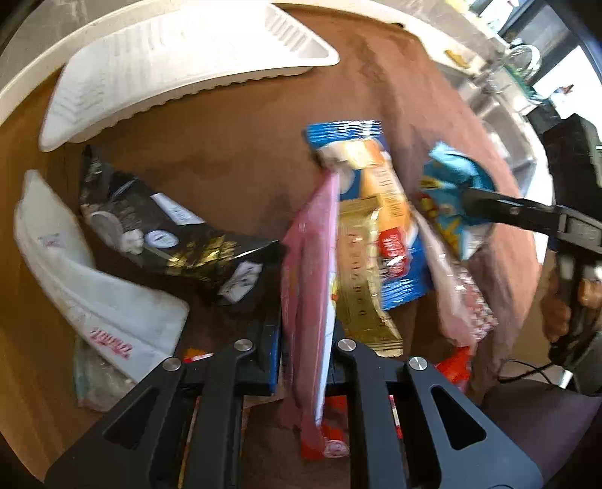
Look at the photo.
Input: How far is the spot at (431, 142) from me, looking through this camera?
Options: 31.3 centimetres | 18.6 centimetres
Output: 18.6 centimetres
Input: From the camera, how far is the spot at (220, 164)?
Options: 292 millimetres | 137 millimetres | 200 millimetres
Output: 137 millimetres
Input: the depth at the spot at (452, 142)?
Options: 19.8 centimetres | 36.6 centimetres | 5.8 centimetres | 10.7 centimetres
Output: 19.8 centimetres
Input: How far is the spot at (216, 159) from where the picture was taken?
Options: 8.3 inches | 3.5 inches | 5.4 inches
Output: 5.4 inches
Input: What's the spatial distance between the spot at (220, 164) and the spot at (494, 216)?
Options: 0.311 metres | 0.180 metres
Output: 0.180 metres
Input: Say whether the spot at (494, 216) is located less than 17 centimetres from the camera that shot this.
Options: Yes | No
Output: Yes
